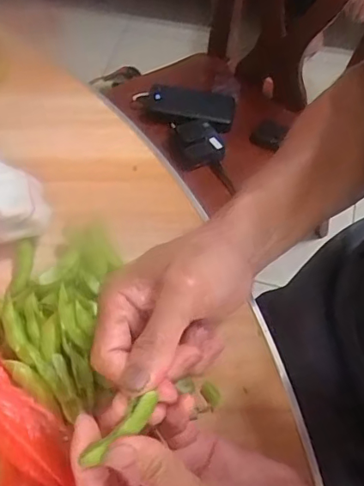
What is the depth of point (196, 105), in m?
0.914
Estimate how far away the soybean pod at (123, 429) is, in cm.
27.3
